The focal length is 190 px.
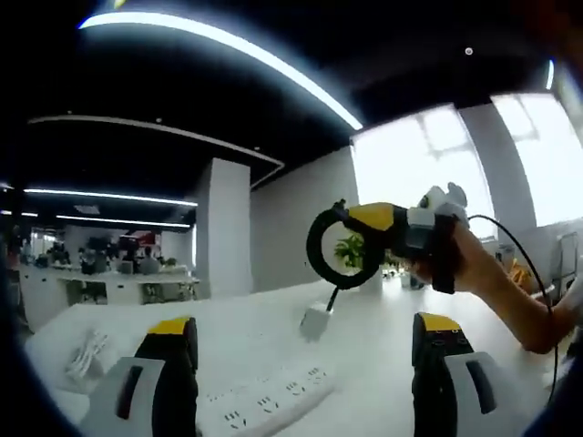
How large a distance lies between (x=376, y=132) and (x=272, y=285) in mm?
3209

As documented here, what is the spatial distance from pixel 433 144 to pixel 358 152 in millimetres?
1099

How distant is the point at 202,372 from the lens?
235 millimetres

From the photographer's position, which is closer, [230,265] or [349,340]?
[349,340]

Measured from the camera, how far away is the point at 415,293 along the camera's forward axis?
0.659 metres

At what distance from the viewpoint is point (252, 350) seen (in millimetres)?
347

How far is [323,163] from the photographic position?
9.714ft

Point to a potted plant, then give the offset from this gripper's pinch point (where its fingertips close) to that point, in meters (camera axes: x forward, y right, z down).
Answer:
[350, 248], offset (0.852, 0.262, 0.054)

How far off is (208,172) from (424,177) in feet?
11.143

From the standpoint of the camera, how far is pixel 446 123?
1615 millimetres

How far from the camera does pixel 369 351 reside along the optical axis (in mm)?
304

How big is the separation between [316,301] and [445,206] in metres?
0.696

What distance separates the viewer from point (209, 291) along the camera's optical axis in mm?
2772

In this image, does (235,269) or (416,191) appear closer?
(416,191)

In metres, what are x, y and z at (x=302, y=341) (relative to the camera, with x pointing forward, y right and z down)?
(0.394, 0.006, 0.262)

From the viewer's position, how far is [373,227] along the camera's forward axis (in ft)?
0.651

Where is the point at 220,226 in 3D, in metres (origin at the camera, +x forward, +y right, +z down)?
(3.042, -1.329, -0.046)

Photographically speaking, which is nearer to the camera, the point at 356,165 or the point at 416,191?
the point at 416,191
